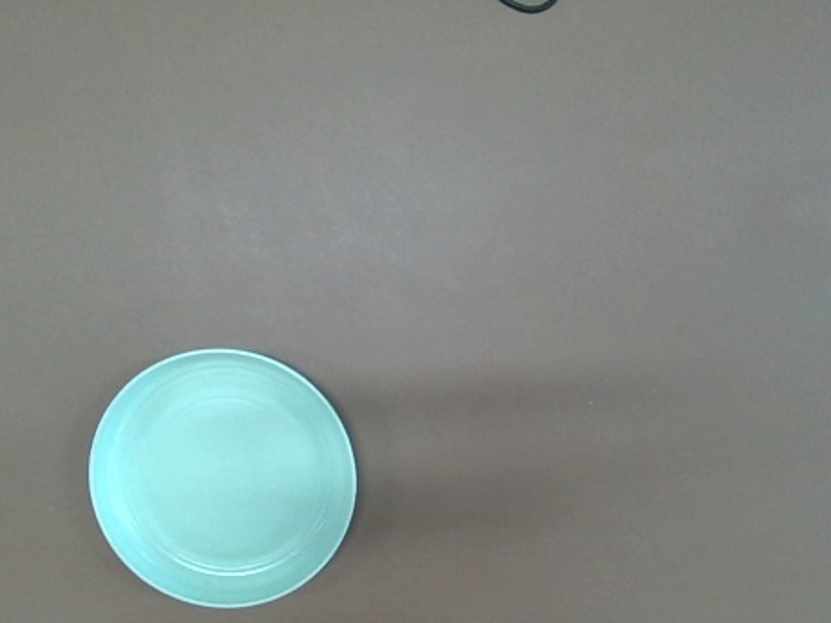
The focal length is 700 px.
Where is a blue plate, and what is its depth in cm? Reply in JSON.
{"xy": [223, 477], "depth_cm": 53.8}
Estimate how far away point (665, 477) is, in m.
0.535
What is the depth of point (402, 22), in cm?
48.6
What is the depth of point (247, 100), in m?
0.497
